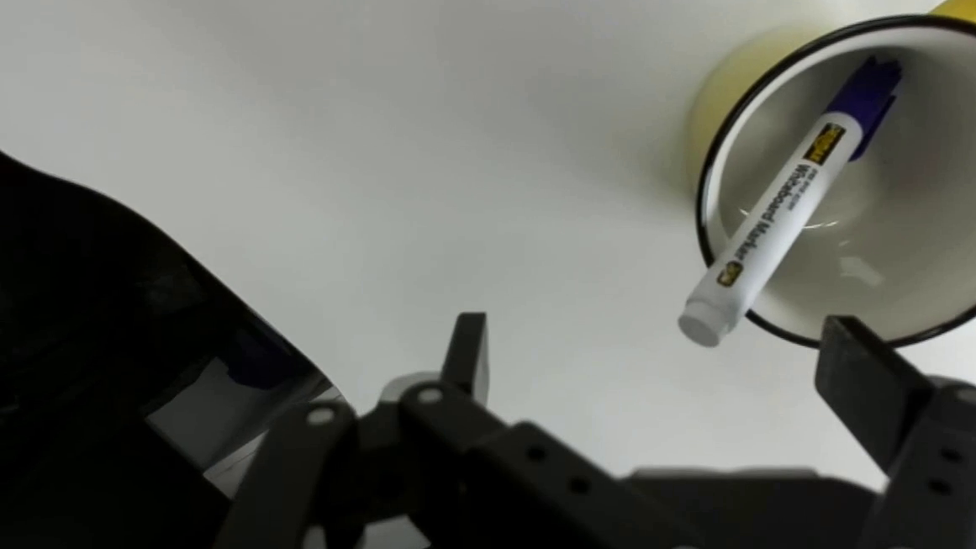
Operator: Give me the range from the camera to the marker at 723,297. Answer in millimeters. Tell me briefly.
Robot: From the viewpoint of this photo, the marker at 723,297 is 158 mm away.
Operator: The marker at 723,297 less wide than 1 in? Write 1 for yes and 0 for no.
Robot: 1
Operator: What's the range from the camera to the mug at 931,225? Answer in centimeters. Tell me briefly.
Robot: From the viewpoint of this photo, the mug at 931,225 is 20.3 cm away.
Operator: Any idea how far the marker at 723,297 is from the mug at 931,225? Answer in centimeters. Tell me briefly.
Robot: Measured point to point, the marker at 723,297 and the mug at 931,225 are 9.6 cm apart.
